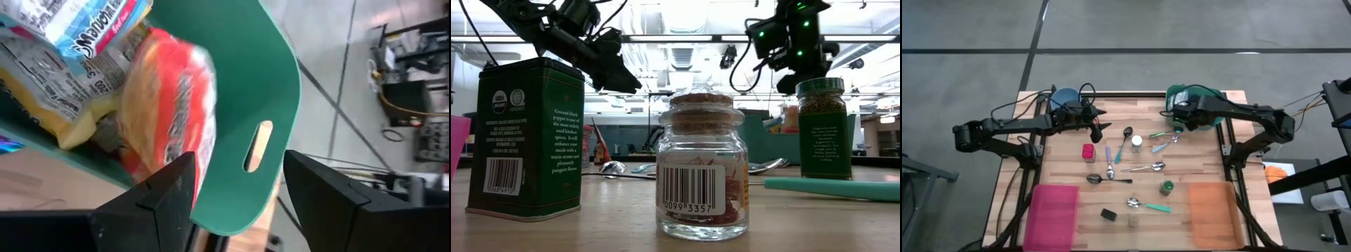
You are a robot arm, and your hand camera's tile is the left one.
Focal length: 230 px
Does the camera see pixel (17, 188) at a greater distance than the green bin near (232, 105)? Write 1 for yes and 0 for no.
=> 0
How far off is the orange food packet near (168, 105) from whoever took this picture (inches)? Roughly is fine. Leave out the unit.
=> 5
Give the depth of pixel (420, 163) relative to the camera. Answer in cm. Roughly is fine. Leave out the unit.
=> 448
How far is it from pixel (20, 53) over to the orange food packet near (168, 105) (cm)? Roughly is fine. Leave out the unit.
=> 10
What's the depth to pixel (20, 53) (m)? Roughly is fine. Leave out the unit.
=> 0.14
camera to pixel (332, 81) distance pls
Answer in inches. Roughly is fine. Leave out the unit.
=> 99
